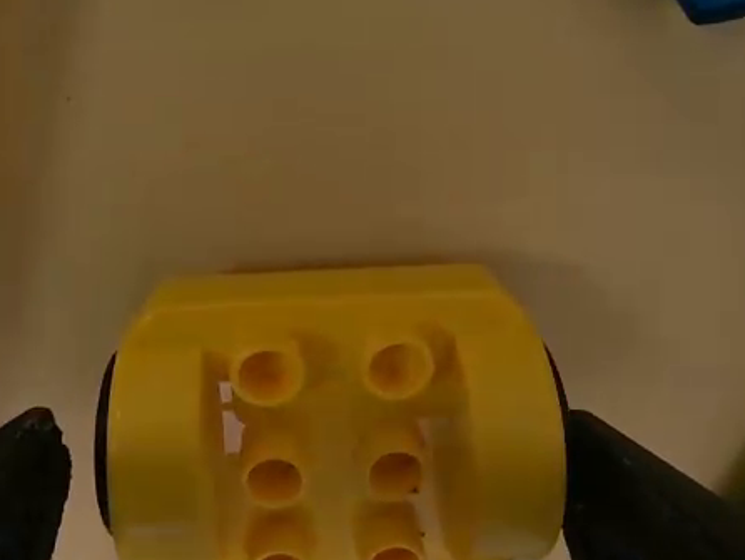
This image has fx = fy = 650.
**Question:** How far away does the yellow wheeled block sit from the point where this was shot?
A: 24.2 cm
B: 8.9 cm
C: 14.6 cm
D: 39.9 cm
**Answer:** B

**Question:** Distance and direction, both horizontal and vertical, from the gripper's aim to the yellow wheeled block? Give it in centimeters.
**Answer:** 0.3 cm right; 0.7 cm up

